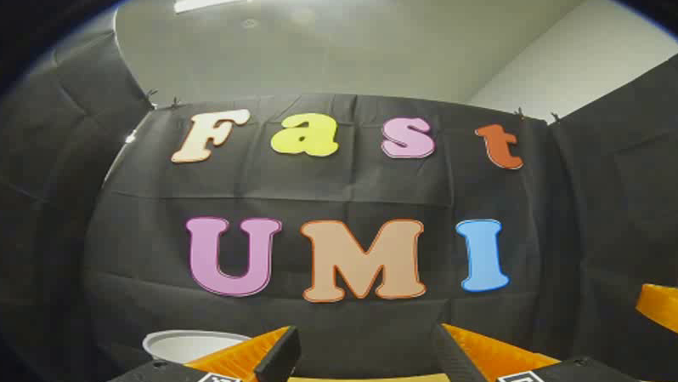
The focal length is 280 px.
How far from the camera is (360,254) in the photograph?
0.715m

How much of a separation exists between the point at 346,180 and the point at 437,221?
1.002ft

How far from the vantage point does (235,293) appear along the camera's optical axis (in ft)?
2.210

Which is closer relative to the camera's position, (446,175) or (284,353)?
(284,353)

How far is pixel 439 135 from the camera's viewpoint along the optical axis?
869 mm

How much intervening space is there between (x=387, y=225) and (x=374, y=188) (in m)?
0.132

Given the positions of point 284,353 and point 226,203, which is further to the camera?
point 226,203

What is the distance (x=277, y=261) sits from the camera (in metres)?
0.710

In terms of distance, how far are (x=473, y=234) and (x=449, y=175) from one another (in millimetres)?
226

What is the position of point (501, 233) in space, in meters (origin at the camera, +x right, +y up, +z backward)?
(0.513, -0.143, -0.729)

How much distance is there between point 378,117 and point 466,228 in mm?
512

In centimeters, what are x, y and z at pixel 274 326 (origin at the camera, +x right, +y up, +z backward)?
(-18.9, -41.0, -63.4)

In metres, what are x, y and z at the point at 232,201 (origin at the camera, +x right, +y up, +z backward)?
(-0.330, -0.029, -0.785)

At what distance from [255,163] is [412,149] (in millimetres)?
510

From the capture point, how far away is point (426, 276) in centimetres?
68.4

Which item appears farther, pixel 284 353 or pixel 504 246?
pixel 504 246

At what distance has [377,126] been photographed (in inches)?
35.02

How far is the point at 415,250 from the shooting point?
0.715 m

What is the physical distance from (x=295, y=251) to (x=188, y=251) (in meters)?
0.346

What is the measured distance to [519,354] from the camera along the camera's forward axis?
0.239 ft

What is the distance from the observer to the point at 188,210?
77.3 centimetres
